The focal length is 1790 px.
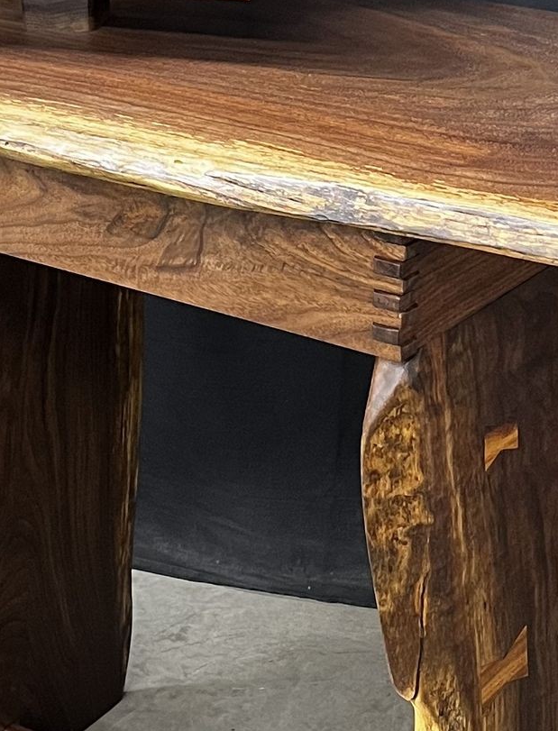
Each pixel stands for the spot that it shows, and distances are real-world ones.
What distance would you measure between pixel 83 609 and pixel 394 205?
119 centimetres

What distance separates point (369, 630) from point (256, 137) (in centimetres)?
138

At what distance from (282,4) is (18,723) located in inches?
39.5

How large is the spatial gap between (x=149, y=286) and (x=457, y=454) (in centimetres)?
31

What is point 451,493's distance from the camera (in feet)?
4.96

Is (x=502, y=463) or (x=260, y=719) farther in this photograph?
(x=260, y=719)

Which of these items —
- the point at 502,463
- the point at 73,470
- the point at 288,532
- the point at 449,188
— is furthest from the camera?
the point at 288,532

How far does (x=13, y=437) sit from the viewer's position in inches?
84.9

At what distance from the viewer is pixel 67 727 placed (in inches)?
95.1

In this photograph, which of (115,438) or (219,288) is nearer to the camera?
(219,288)

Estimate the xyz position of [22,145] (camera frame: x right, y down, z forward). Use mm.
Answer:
(-210, -179, 1457)

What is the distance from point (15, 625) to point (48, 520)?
0.14m

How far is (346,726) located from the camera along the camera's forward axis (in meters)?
2.45

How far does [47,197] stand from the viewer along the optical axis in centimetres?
159

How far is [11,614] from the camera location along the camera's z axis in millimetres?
2242

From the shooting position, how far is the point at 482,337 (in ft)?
4.99

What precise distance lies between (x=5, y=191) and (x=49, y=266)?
24cm

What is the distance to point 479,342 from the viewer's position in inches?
59.8

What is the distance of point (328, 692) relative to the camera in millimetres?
2524

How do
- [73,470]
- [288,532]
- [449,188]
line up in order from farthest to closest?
[288,532] → [73,470] → [449,188]

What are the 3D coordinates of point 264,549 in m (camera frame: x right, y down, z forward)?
(-0.02, 0.28, 2.76)

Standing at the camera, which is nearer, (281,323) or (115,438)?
(281,323)

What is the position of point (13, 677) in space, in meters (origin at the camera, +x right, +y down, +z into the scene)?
(-0.34, 0.39, 2.28)
